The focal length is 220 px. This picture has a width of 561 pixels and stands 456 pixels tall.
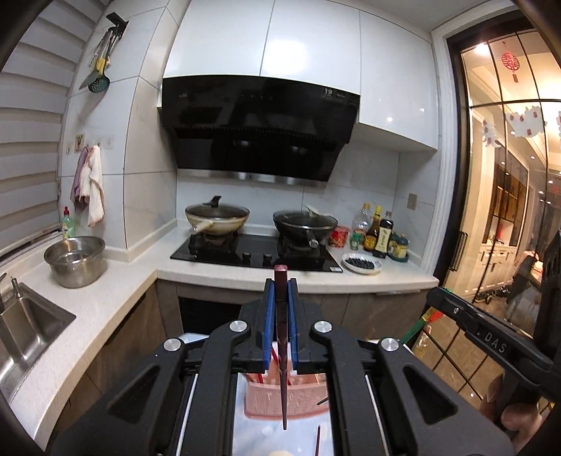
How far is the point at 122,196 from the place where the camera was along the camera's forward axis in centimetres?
66.6

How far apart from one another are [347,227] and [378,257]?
324 millimetres

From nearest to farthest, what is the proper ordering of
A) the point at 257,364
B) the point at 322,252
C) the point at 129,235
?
the point at 257,364 < the point at 129,235 < the point at 322,252

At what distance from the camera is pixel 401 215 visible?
128.1 centimetres

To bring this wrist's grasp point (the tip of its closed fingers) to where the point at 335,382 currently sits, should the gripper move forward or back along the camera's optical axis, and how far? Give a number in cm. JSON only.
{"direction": "back", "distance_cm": 7.8}

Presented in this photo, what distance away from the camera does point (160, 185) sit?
1.004 m

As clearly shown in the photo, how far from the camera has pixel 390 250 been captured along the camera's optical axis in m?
1.197

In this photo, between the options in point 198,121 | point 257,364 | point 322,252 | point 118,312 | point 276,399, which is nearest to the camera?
point 257,364

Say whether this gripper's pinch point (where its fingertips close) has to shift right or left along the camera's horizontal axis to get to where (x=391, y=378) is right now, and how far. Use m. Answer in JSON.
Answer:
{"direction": "right", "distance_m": 0.035}

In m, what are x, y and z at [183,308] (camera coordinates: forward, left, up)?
(0.816, 0.415, -0.345)

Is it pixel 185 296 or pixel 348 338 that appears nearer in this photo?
pixel 348 338

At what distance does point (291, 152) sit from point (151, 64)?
845 mm

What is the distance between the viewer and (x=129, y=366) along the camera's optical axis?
475mm

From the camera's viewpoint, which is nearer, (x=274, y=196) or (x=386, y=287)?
(x=386, y=287)

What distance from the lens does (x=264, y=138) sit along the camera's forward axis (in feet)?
3.402

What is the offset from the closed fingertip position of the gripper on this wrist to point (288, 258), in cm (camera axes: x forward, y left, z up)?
(88.4, -3.6, -11.0)

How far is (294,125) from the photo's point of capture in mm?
883

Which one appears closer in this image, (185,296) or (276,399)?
(276,399)

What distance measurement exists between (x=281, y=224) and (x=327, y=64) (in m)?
0.801

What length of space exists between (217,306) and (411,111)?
1.316m

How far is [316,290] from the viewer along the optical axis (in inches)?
32.24

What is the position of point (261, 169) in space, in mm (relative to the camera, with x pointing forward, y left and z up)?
(1195, 107, 330)

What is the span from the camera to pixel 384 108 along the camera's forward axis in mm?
838

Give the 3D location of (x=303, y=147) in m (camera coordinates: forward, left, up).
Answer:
(1.079, -0.120, 0.422)

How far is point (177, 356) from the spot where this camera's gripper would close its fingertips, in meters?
0.080

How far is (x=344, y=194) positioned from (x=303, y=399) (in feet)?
4.037

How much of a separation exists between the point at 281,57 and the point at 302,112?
293mm
